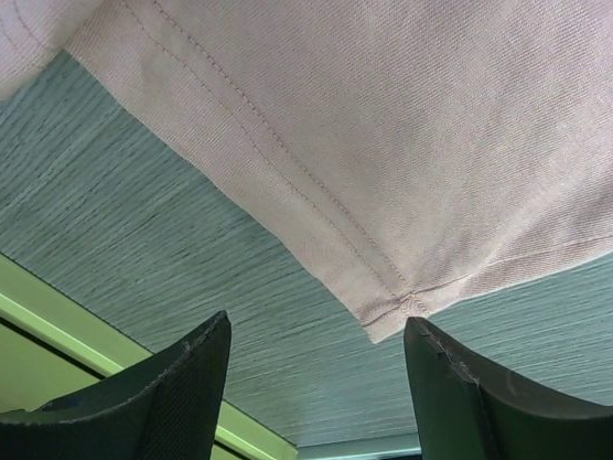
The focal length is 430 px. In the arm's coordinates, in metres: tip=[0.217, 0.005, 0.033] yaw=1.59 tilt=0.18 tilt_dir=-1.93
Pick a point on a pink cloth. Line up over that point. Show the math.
Pink cloth: pixel (441, 153)
Going straight down, the gripper lands at: (330, 278)
Gap right in the picture ≈ 0.030 m
Gap up in the picture ≈ 0.055 m
Picture right, in the arm's axes = (cos(yaw), sin(yaw)) = (cos(1.59), sin(1.59)) = (-0.019, 1.000)
Picture up, in the arm's axes = (-sin(yaw), cos(yaw)) = (-1.000, -0.019)
Move = gap right × picture right + gap up × picture up = 0.030 × (-0.019, 1.000) + 0.055 × (-1.000, -0.019) = (-0.056, 0.029) m
Target = tip + move = (0.217, 0.005) + (-0.056, 0.029) = (0.161, 0.034) m
Distance to move = √((-0.056)² + 0.029²) = 0.063 m
Lined up before moving (within 0.02 m)? 0.063 ≥ 0.02, so no
